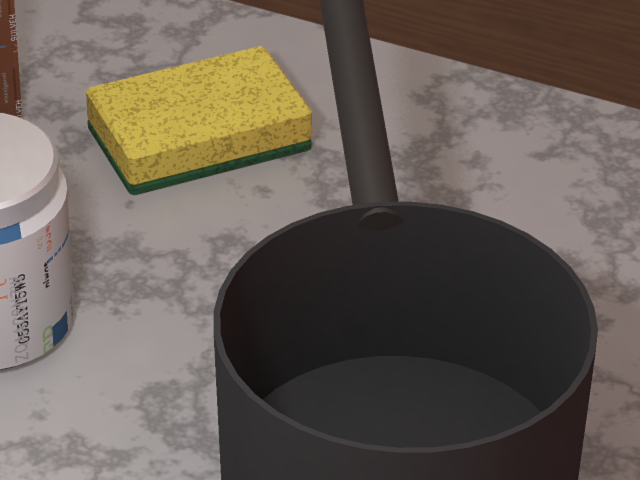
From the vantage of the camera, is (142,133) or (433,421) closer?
(433,421)

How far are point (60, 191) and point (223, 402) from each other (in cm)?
15.4

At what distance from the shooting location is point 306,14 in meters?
2.944

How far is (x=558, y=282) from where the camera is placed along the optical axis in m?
1.234

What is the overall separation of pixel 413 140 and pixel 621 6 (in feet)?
5.068

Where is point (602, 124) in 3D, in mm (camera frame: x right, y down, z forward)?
(153, -63, 1471)

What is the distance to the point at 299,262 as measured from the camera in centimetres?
126.1

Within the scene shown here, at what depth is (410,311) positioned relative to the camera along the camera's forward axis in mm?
1298

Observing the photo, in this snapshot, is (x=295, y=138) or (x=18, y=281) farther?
(x=295, y=138)

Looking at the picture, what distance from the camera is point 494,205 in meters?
1.414

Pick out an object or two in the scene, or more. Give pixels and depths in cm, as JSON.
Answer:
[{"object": "pot", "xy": [398, 329], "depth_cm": 130.5}]

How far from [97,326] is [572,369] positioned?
24.6 centimetres

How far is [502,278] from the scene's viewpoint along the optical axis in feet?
4.153

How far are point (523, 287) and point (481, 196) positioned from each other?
0.168 m

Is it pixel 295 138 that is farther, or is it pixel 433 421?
pixel 295 138

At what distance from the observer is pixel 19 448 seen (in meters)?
1.267

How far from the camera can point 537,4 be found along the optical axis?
296.4 cm

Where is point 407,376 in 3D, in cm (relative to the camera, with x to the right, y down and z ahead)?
(4.2, 6.6, 130.4)
